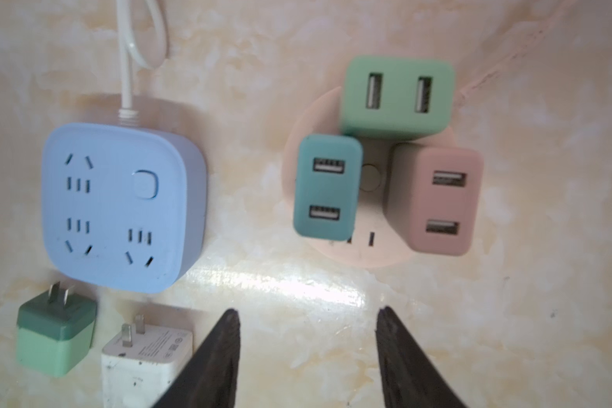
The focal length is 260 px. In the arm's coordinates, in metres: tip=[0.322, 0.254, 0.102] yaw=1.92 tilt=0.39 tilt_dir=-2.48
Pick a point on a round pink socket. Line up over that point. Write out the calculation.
Round pink socket: at (364, 254)
Going straight down, the gripper lands at: (316, 256)
Error right in the image ~ 0.027 m
Error up in the image ~ 0.002 m
Image right, in the arm's axes = (cos(yaw), sin(yaw)) = (cos(1.92), sin(1.92)) = (-0.342, 0.940)
Image up, in the arm's axes = (-sin(yaw), cos(yaw)) = (-0.940, -0.342)
Move = error right * image right + error up * image up = 0.027 * (-0.342, 0.940) + 0.002 * (-0.940, -0.342) = (-0.011, 0.025) m
New position = tip + move = (0.322, 0.254) + (-0.011, 0.025) = (0.311, 0.279) m
Distance to move = sqrt((-0.011)**2 + 0.025**2) = 0.027 m
Already lined up (within 0.02 m)? 0.027 >= 0.02, so no
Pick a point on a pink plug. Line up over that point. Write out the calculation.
Pink plug: at (435, 200)
Going straight down, the gripper lands at: (316, 256)
Error right in the image ~ 0.049 m
Error up in the image ~ 0.041 m
Image right, in the arm's axes = (cos(yaw), sin(yaw)) = (cos(1.92), sin(1.92)) = (-0.342, 0.940)
Image up, in the arm's axes = (-sin(yaw), cos(yaw)) = (-0.940, -0.342)
Move = error right * image right + error up * image up = 0.049 * (-0.342, 0.940) + 0.041 * (-0.940, -0.342) = (-0.055, 0.032) m
New position = tip + move = (0.322, 0.254) + (-0.055, 0.032) = (0.267, 0.286) m
Distance to move = sqrt((-0.055)**2 + 0.032**2) = 0.064 m
Already lined up (within 0.02 m)? 0.064 >= 0.02, so no
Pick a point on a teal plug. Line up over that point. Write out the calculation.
Teal plug: at (327, 187)
Going straight down, the gripper lands at: (316, 256)
Error right in the image ~ 0.008 m
Error up in the image ~ 0.045 m
Image right, in the arm's axes = (cos(yaw), sin(yaw)) = (cos(1.92), sin(1.92)) = (-0.342, 0.940)
Image up, in the arm's axes = (-sin(yaw), cos(yaw)) = (-0.940, -0.342)
Move = error right * image right + error up * image up = 0.008 * (-0.342, 0.940) + 0.045 * (-0.940, -0.342) = (-0.045, -0.008) m
New position = tip + move = (0.322, 0.254) + (-0.045, -0.008) = (0.277, 0.246) m
Distance to move = sqrt((-0.045)**2 + (-0.008)**2) = 0.046 m
Already lined up (within 0.02 m)? 0.046 >= 0.02, so no
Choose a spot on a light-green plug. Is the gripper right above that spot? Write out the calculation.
Light-green plug: at (396, 97)
Going straight down, the gripper lands at: (316, 256)
Error right in the image ~ 0.032 m
Error up in the image ~ 0.078 m
Image right, in the arm's axes = (cos(yaw), sin(yaw)) = (cos(1.92), sin(1.92)) = (-0.342, 0.940)
Image up, in the arm's axes = (-sin(yaw), cos(yaw)) = (-0.940, -0.342)
Move = error right * image right + error up * image up = 0.032 * (-0.342, 0.940) + 0.078 * (-0.940, -0.342) = (-0.084, 0.003) m
New position = tip + move = (0.322, 0.254) + (-0.084, 0.003) = (0.238, 0.257) m
Distance to move = sqrt((-0.084)**2 + 0.003**2) = 0.084 m
Lined up (within 0.02 m)? 0.084 >= 0.02, so no
